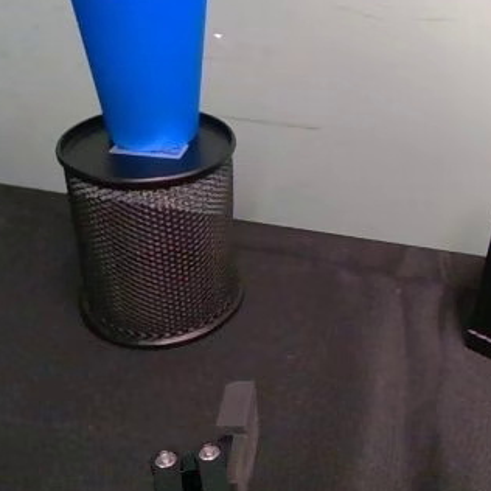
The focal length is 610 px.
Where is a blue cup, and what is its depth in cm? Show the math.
Pixel: (139, 6)
Edge pixels: (86, 52), (202, 52)
Size in pixels = 202 - 86 = 116 px
Real size: about 5.1 cm
Depth = focal length * real size / size in pixels = 610 * 5.1 / 116 = 26.8 cm
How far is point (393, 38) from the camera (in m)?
0.598
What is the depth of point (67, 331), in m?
0.320
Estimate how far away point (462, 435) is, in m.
0.281
